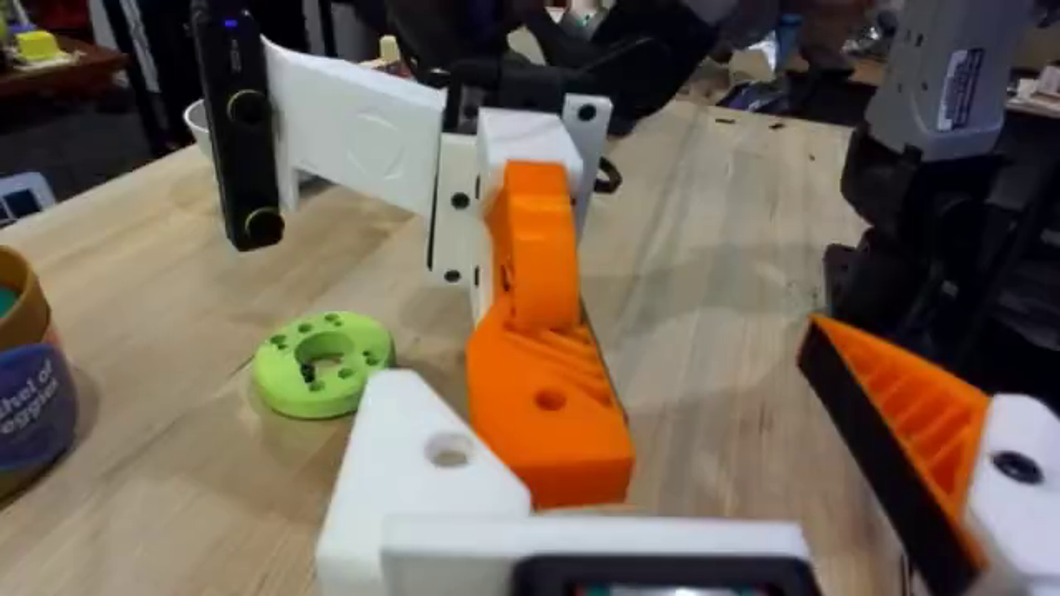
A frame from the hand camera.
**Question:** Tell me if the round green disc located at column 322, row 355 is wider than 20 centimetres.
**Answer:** no

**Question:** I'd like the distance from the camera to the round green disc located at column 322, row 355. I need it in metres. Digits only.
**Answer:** 0.414

